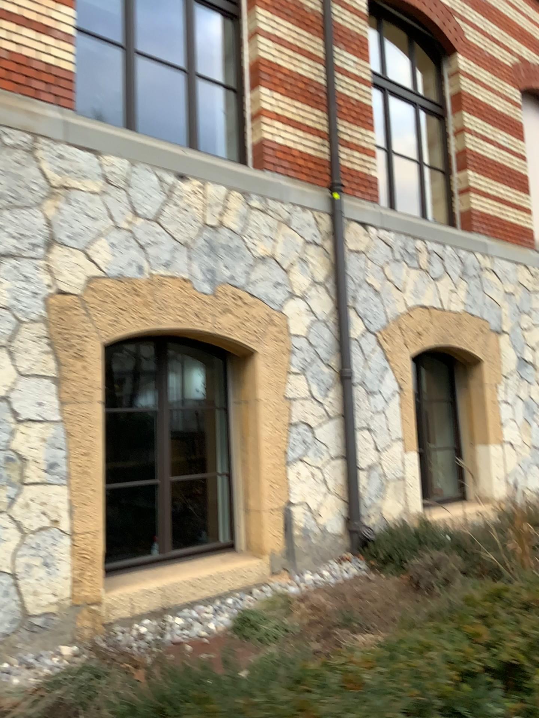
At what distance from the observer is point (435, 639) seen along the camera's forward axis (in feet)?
4.54

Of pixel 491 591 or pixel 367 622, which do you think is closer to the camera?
pixel 491 591

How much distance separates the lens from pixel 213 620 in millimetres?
3812

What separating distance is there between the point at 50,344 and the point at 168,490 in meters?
1.54

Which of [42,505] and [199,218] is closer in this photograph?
[42,505]

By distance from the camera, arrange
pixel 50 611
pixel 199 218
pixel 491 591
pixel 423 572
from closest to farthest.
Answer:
1. pixel 491 591
2. pixel 50 611
3. pixel 423 572
4. pixel 199 218

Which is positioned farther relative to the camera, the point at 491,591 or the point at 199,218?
the point at 199,218

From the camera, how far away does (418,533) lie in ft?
15.9

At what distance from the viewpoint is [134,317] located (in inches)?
165

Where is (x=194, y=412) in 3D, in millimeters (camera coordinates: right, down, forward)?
(-619, 507, 4918)

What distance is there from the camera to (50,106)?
4.05 meters

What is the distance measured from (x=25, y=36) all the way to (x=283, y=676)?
14.0ft

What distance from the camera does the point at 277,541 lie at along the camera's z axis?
4707 mm

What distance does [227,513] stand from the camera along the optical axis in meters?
4.98

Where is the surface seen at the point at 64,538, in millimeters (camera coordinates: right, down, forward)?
(-1275, 1173, 3713)

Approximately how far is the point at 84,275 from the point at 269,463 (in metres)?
2.04

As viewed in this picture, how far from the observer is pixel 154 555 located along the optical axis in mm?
4438

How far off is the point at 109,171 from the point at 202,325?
1.28 metres

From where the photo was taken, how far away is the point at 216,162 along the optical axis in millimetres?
4887

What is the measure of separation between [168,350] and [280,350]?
0.92 meters

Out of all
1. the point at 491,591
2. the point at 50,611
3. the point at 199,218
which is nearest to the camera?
the point at 491,591

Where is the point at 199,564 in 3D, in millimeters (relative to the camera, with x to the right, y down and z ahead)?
(-520, 1604, 4473)

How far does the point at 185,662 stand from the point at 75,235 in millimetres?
2755
